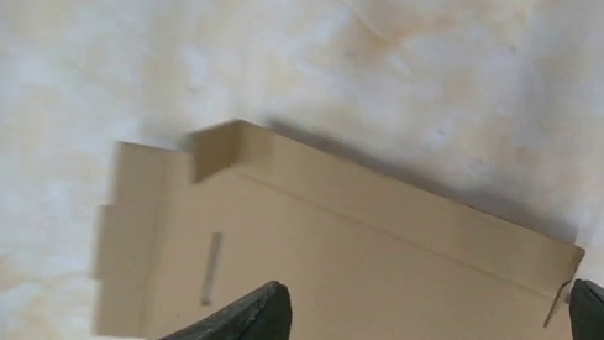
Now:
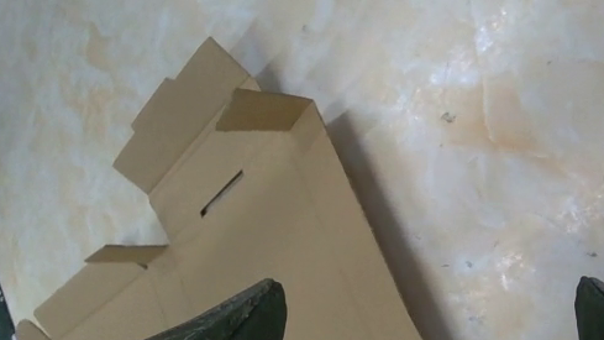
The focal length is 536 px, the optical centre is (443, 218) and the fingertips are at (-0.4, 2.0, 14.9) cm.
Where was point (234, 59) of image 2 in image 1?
[152, 147]
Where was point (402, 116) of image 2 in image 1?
[316, 82]
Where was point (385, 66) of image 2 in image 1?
[277, 59]
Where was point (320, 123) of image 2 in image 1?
[262, 130]
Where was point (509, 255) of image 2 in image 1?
[463, 101]
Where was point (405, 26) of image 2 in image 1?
[270, 23]
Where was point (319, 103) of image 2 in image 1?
[247, 119]
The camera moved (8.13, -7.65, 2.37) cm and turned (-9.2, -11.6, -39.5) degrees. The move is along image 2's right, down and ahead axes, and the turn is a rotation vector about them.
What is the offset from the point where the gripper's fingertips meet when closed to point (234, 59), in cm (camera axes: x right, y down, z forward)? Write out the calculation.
Same point in image 1: (152, 147)
Lens distortion: small
With the camera's turn undone = (152, 147) rotated by (9.2, 11.6, 39.5) degrees = (395, -63)
Parallax in x = 395 - 234 = 161 px
Pixels from centre = 395 - 443 = -48 px
Depth = (focal length * move right - pixels from centre * move ahead) / parallax = (536 * 8.13 - (-48) * 2.37) / 161 = (4357.68 - (-113.76)) / 161 = 4471.44 / 161 = 27.8 cm
Right of the camera ~ -11.0 cm
Down from the camera ~ -8.3 cm
Offset = (right, down, depth) - fingertips = (-11.0, -8.3, 27.8) - (-0.4, 2.0, 14.9) = (-10.6, -10.3, 12.9) cm
Between the fingers? no
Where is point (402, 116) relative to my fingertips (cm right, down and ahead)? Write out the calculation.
Same point in image 1: (316, 82)
Lens distortion: small
With the camera's turn undone = (316, 82) rotated by (9.2, 11.6, 39.5) degrees = (565, -23)
Parallax in x = 565 - 402 = 163 px
Pixels from centre = 565 - 443 = 122 px
Depth = (focal length * move right - pixels from centre * move ahead) / parallax = (536 * 8.13 - 122 * 2.37) / 163 = (4357.68 - 289.14) / 163 = 4068.54 / 163 = 25.0 cm
Right of the camera = (x - centre x) * depth / focal length = (402 - 443) * 25.0 / 536 = -1.9 cm
Down from the camera = (y - centre y) * depth / focal length = (116 - 218) * 25.0 / 536 = -4.8 cm
Offset = (right, down, depth) - fingertips = (-1.9, -4.8, 25.0) - (-0.4, 2.0, 14.9) = (-1.5, -6.8, 10.1) cm
Between the fingers? no
